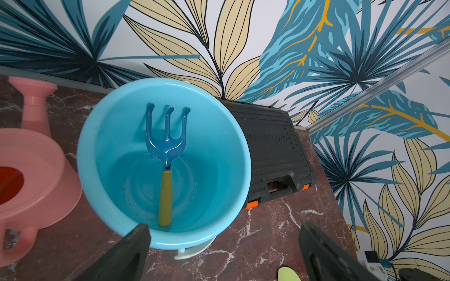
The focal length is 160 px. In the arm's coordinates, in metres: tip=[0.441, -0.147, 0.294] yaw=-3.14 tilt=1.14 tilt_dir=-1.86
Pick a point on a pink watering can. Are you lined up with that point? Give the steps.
Pink watering can: at (39, 182)
Going straight down, the gripper lands at: (178, 238)
Offset right in the image: about -0.143 m
Offset up in the image: about 0.049 m
Image right, in the arm's axes = (cos(yaw), sin(yaw)) = (cos(-3.14), sin(-3.14)) = (-1.000, -0.002)
Image up, in the arm's axes = (-sin(yaw), cos(yaw)) = (0.002, -1.000)
Move = offset right * image right + offset up * image up = -0.143 * (-1.000, -0.002) + 0.049 * (0.002, -1.000) = (0.143, -0.049) m
Goal = tip + move = (0.441, -0.147) + (0.143, -0.049) = (0.584, -0.196) m
Length of the move = sqrt(0.143^2 + (-0.049)^2) = 0.151 m
Lined up (within 0.02 m)? 0.151 >= 0.02, so no
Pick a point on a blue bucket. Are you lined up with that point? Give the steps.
Blue bucket: at (214, 153)
Going straight down, the gripper lands at: (178, 238)
Offset right in the image: about 0.074 m
Offset up in the image: about 0.145 m
Image right, in the arm's axes = (cos(yaw), sin(yaw)) = (cos(-3.14), sin(-3.14)) = (-1.000, -0.002)
Image up, in the arm's axes = (-sin(yaw), cos(yaw)) = (0.002, -1.000)
Move = offset right * image right + offset up * image up = 0.074 * (-1.000, -0.002) + 0.145 * (0.002, -1.000) = (-0.074, -0.145) m
Goal = tip + move = (0.441, -0.147) + (-0.074, -0.145) = (0.367, -0.292) m
Length of the move = sqrt((-0.074)^2 + (-0.145)^2) = 0.163 m
Lined up (within 0.02 m)? 0.163 >= 0.02, so no
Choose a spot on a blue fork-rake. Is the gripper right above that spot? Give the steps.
Blue fork-rake: at (166, 148)
Going straight down, the gripper lands at: (178, 238)
Offset right in the image: about -0.019 m
Offset up in the image: about 0.131 m
Image right, in the arm's axes = (cos(yaw), sin(yaw)) = (cos(-3.14), sin(-3.14)) = (-1.000, -0.002)
Image up, in the arm's axes = (-sin(yaw), cos(yaw)) = (0.002, -1.000)
Move = offset right * image right + offset up * image up = -0.019 * (-1.000, -0.002) + 0.131 * (0.002, -1.000) = (0.019, -0.131) m
Goal = tip + move = (0.441, -0.147) + (0.019, -0.131) = (0.460, -0.278) m
Length of the move = sqrt(0.019^2 + (-0.131)^2) = 0.132 m
Lined up (within 0.02 m)? 0.132 >= 0.02, so no
